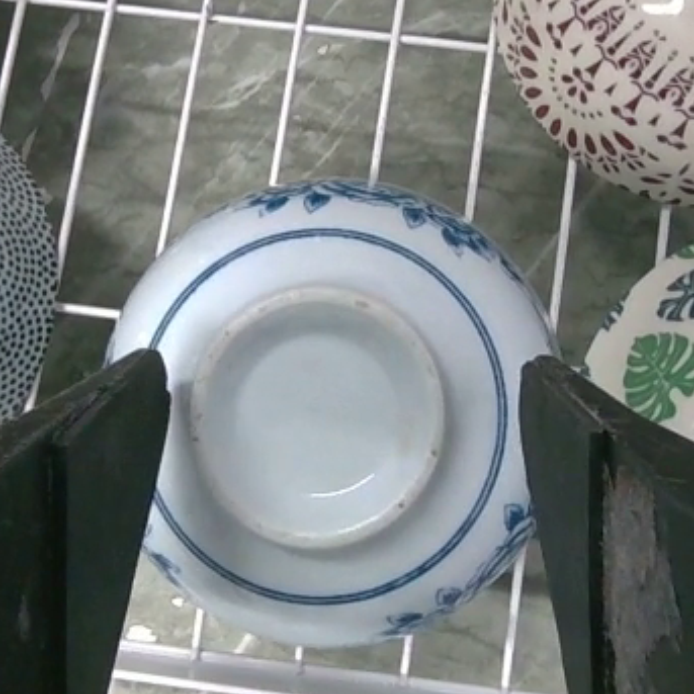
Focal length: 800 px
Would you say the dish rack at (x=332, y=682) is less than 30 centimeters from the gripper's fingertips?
Yes
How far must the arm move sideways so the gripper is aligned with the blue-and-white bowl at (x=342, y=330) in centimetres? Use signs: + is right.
-0.2
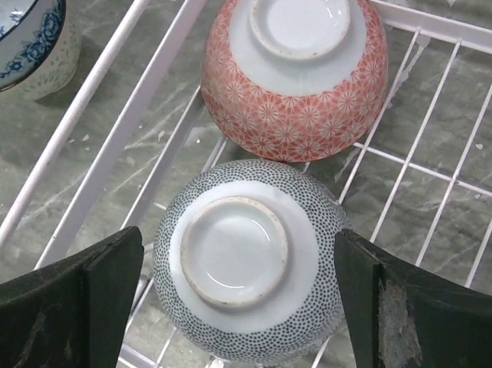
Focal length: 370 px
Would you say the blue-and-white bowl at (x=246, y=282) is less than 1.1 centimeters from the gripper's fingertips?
No
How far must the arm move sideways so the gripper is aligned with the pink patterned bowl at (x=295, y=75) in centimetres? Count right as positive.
+2.4
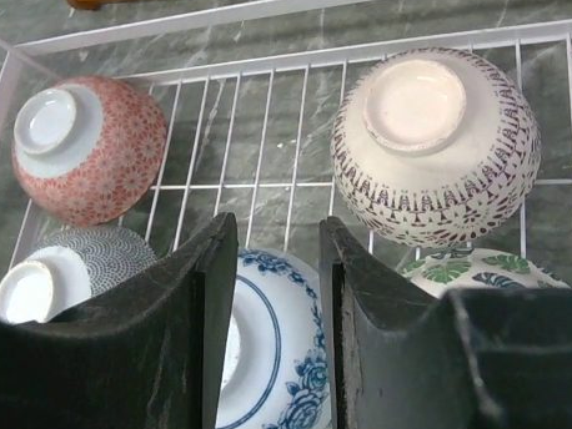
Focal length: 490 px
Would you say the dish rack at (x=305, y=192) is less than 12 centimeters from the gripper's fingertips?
No
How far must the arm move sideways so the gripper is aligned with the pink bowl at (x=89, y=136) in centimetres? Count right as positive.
-13.3
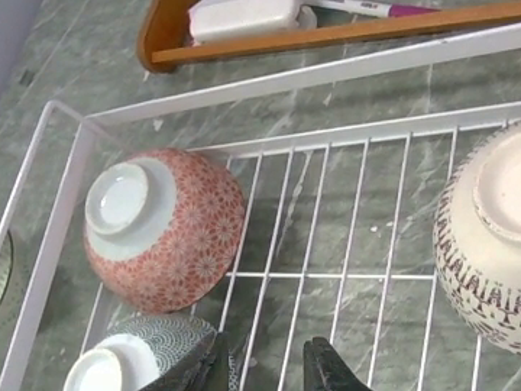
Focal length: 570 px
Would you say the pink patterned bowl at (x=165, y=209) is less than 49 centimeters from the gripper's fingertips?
Yes
